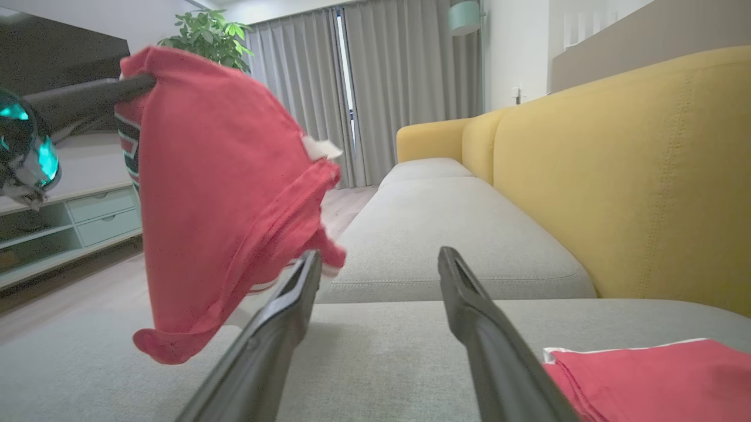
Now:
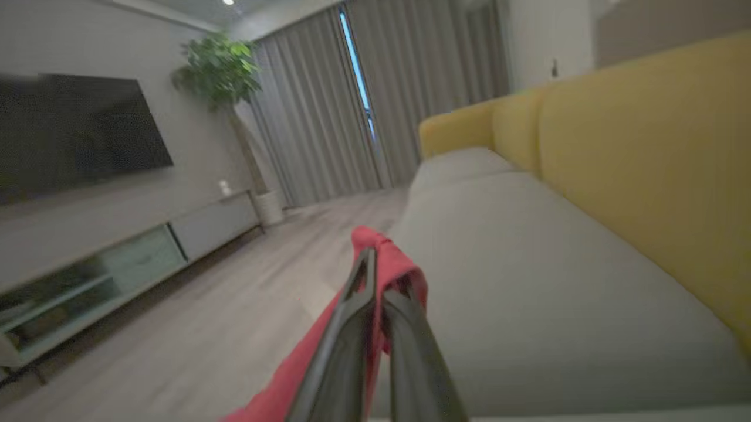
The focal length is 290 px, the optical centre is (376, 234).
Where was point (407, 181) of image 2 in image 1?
[379, 181]
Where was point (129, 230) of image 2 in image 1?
[94, 187]
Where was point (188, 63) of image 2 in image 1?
[180, 34]
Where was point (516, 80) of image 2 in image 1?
[488, 106]
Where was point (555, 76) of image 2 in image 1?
[517, 104]
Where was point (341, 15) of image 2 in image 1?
[338, 17]
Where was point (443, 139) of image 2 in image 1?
[417, 147]
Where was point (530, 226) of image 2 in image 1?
[469, 208]
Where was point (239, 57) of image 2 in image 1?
[232, 38]
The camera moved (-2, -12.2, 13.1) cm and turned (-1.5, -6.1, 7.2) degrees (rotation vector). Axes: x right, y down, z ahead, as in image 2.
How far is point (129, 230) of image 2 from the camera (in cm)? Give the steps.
Match in image 1: (94, 187)
Lens distortion: too large to triangulate
Estimated depth ≈ 205.2 cm
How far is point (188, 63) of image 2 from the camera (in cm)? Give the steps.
Match in image 1: (180, 34)
Lens distortion: too large to triangulate
Estimated depth ≈ 275.6 cm
